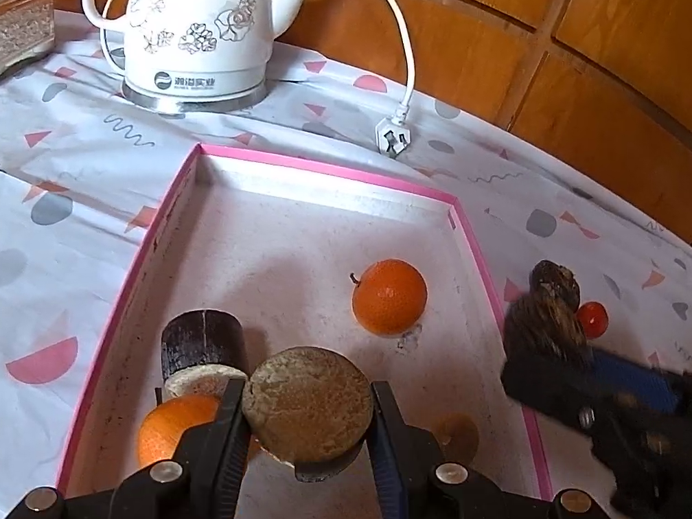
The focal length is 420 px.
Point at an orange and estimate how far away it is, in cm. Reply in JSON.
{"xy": [391, 292], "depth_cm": 19.4}
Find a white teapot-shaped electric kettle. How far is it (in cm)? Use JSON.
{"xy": [204, 16], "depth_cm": 29.2}
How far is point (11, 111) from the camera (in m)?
0.315
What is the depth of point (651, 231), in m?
0.425
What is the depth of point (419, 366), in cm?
20.9
